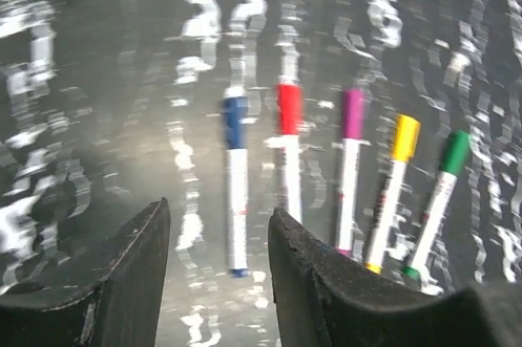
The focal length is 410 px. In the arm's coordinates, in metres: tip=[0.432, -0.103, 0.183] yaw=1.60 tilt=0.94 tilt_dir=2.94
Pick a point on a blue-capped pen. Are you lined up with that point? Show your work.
Blue-capped pen: at (234, 103)
Where the gripper would land if lowered straight down: (155, 195)
Offset right in the picture ≈ 0.058 m
Offset up in the picture ≈ 0.071 m
Picture right, in the arm's axes = (cos(yaw), sin(yaw)) = (cos(1.60), sin(1.60)) = (-0.029, 1.000)
Picture up, in the arm's axes = (-sin(yaw), cos(yaw)) = (-1.000, -0.029)
Move = offset right × picture right + offset up × picture up = 0.058 × (-0.029, 1.000) + 0.071 × (-1.000, -0.029) = (-0.073, 0.056) m
New position = tip + move = (0.432, -0.103) + (-0.073, 0.056) = (0.359, -0.047) m
Length of the move = √((-0.073)² + 0.056²) = 0.092 m
Lined up (within 0.02 m)? 0.092 ≥ 0.02, so no
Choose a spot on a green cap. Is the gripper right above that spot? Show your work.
Green cap: at (458, 139)
Where the gripper would land if lowered straight down: (155, 195)
Offset right in the picture ≈ 0.276 m
Offset up in the picture ≈ 0.049 m
Picture right, in the arm's axes = (cos(yaw), sin(yaw)) = (cos(1.60), sin(1.60)) = (-0.029, 1.000)
Picture up, in the arm's axes = (-sin(yaw), cos(yaw)) = (-1.000, -0.029)
Move = offset right × picture right + offset up × picture up = 0.276 × (-0.029, 1.000) + 0.049 × (-1.000, -0.029) = (-0.057, 0.275) m
New position = tip + move = (0.432, -0.103) + (-0.057, 0.275) = (0.375, 0.172) m
Length of the move = √((-0.057)² + 0.275²) = 0.281 m
Lined up (within 0.02 m)? 0.281 ≥ 0.02, so no
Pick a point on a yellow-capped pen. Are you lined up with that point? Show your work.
Yellow-capped pen: at (408, 129)
Where the gripper would land if lowered straight down: (155, 195)
Offset right in the picture ≈ 0.217 m
Offset up in the picture ≈ 0.057 m
Picture right, in the arm's axes = (cos(yaw), sin(yaw)) = (cos(1.60), sin(1.60)) = (-0.029, 1.000)
Picture up, in the arm's axes = (-sin(yaw), cos(yaw)) = (-1.000, -0.029)
Move = offset right × picture right + offset up × picture up = 0.217 × (-0.029, 1.000) + 0.057 × (-1.000, -0.029) = (-0.063, 0.215) m
New position = tip + move = (0.432, -0.103) + (-0.063, 0.215) = (0.369, 0.112) m
Length of the move = √((-0.063)² + 0.215²) = 0.224 m
Lined up (within 0.02 m)? 0.224 ≥ 0.02, so no
